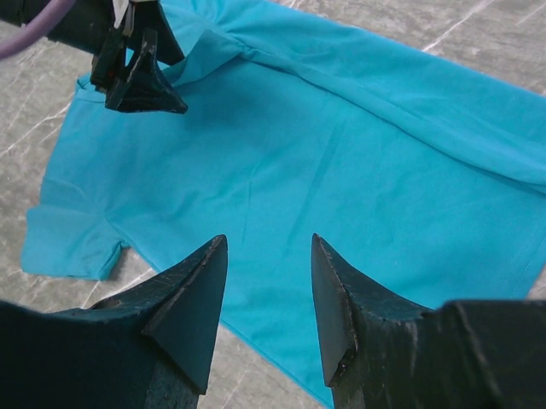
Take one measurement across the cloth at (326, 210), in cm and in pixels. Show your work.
True span ≈ 58.0 cm
Edges: (68, 113), (530, 287)
Span in the image = √((530 − 68)² + (287 − 113)²) = 494 px
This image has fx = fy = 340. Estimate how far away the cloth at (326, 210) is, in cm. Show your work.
Depth = focal length × true span / span in the image = 340 × 58.0 / 494 = 39.9 cm
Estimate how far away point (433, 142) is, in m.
0.330
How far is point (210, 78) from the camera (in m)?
0.419
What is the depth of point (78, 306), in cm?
40.0
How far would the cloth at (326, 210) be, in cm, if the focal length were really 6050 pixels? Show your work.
Depth = focal length × true span / span in the image = 6050 × 58.0 / 494 = 710.3 cm
